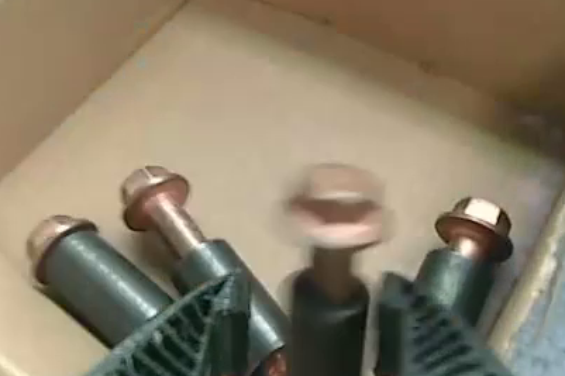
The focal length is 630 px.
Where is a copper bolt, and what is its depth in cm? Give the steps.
Location: (155, 193)
Endpoints: (145, 166), (170, 248)
Span in the image = √((170 − 145)² + (248 − 166)²) = 86 px
Real span ≈ 2.4 cm
Distance from the camera = focal length × real span / span in the image = 630 × 2.4 / 86 = 17.6 cm
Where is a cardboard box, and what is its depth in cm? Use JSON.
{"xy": [250, 24], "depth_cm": 23.0}
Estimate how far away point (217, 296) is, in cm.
11.3
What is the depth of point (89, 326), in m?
0.159
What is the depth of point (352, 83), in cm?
21.1
